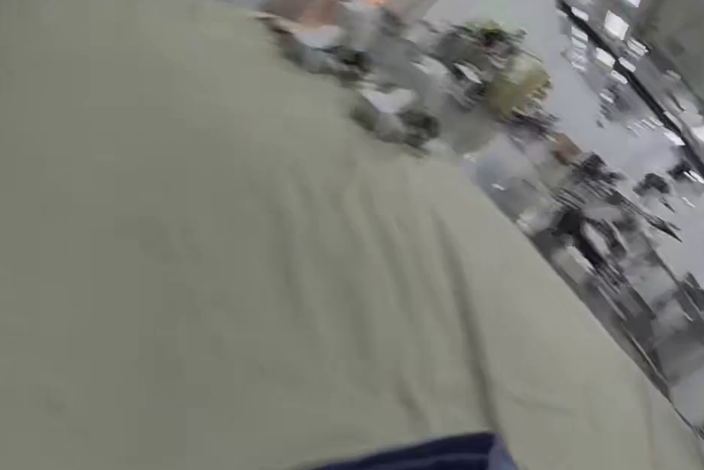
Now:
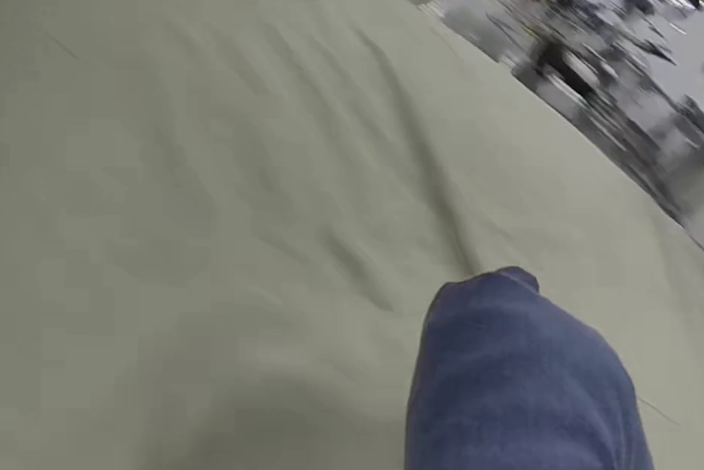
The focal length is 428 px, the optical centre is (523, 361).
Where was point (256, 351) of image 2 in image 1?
[312, 418]
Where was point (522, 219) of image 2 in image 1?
[524, 368]
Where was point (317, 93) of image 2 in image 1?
[378, 226]
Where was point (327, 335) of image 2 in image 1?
[366, 422]
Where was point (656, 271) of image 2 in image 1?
[633, 429]
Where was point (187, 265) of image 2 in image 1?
[269, 337]
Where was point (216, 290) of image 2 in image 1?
[289, 363]
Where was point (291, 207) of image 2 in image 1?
[351, 317]
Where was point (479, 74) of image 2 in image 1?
[505, 233]
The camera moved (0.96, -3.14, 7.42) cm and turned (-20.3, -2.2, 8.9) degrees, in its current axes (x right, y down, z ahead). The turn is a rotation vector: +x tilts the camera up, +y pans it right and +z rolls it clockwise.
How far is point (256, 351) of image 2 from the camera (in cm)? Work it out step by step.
Same point in image 1: (312, 418)
Lens distortion: too large to triangulate
Depth by eye ~ 20.1 cm
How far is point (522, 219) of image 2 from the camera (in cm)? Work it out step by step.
Same point in image 1: (524, 368)
Lens distortion: small
Corrected for the turn = (524, 368) rotated by (20.3, 2.2, -8.9) degrees = (530, 210)
Disparity in y = 210 - 219 = -9 px, too small to triangulate
Depth by eye ~ 46.1 cm
